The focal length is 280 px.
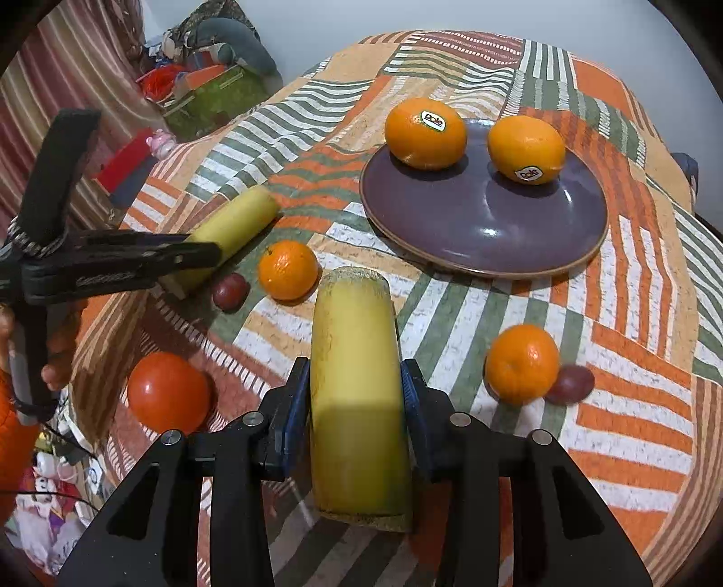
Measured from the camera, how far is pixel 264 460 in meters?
0.065

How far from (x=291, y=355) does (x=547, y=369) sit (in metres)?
0.126

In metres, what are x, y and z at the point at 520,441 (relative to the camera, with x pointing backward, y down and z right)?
(-0.064, 0.042, 0.050)

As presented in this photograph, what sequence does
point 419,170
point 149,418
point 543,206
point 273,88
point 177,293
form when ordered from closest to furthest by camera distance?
point 149,418, point 543,206, point 177,293, point 419,170, point 273,88

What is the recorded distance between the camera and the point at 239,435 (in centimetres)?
6.9

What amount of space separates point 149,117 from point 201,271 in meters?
1.672

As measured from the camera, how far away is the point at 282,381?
136 millimetres

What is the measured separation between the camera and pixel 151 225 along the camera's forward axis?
10.63 inches

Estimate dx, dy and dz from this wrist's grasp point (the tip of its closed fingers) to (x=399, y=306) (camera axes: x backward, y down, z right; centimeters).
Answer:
(-2.4, -3.3, 2.4)

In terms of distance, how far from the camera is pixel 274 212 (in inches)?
8.53

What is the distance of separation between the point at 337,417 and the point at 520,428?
83mm

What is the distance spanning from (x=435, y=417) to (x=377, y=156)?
0.215 m

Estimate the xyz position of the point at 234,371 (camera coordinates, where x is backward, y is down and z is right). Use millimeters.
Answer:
(-149, 42, -69)

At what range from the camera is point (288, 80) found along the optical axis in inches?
46.65

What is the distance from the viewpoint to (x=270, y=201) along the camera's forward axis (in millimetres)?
210

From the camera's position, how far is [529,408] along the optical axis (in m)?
0.103

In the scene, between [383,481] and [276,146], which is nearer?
[383,481]

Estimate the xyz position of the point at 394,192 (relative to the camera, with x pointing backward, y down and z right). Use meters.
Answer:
(-0.199, -0.081, 0.031)

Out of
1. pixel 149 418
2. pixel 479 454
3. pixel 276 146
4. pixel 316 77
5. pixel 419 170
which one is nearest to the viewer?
pixel 479 454

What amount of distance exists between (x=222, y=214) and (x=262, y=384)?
0.133 meters

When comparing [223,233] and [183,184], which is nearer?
[223,233]

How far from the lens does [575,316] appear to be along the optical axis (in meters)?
0.119

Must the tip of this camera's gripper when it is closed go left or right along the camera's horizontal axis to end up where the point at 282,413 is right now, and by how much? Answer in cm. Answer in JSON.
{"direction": "left", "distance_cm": 2.4}

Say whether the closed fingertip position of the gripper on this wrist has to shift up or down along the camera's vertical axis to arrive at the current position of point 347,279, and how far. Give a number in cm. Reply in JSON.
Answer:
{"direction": "up", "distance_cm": 4.5}

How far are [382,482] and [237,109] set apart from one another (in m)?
1.618

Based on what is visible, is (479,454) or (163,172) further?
(163,172)

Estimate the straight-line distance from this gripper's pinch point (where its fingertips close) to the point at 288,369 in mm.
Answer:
37
